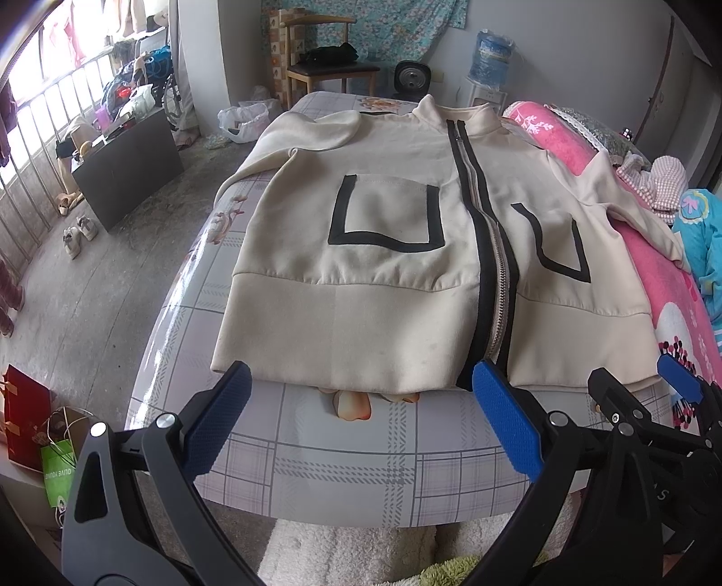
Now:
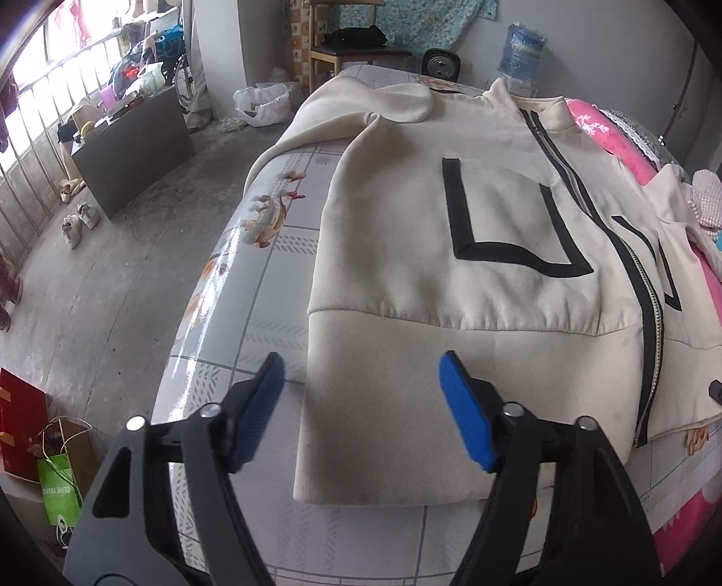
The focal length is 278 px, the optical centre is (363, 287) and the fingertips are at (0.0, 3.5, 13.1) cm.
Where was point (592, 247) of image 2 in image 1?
[454, 229]
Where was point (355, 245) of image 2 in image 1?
[261, 240]
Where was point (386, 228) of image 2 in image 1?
[286, 229]
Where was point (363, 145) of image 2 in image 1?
[283, 174]
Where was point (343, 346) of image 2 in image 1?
[243, 291]
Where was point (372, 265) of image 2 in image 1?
[269, 251]
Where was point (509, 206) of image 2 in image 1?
[383, 205]
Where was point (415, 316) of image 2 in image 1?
[286, 276]
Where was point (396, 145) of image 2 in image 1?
[311, 170]
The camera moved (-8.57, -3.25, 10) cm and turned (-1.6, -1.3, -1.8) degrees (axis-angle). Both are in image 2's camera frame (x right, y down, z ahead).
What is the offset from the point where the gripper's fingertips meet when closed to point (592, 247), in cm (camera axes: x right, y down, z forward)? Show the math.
In image 1: (454, 229)
Lens distortion: too large to triangulate
Depth ~ 17.0 cm
Right of the camera ~ 18.9 cm
Down from the camera ~ -3.3 cm
Offset = (right, down, depth) - fingertips = (18.9, -3.3, 17.0) - (0.0, 3.5, 13.1) = (18.9, -6.8, 3.9) cm
Would closing now pinch that exact spot? no
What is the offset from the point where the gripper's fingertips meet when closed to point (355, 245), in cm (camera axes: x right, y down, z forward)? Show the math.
In image 1: (261, 240)
Lens distortion: too large to triangulate
Depth ~ 14.9 cm
Right of the camera = (x - centre x) * depth / focal length = (355 - 363) * 14.9 / 278 = -0.4 cm
Down from the camera = (y - centre y) * depth / focal length = (245 - 287) * 14.9 / 278 = -2.3 cm
Offset = (right, down, depth) - fingertips = (-0.4, -2.3, 14.9) - (0.0, 3.5, 13.1) = (-0.4, -5.8, 1.8) cm
Would closing now pinch that exact spot? no
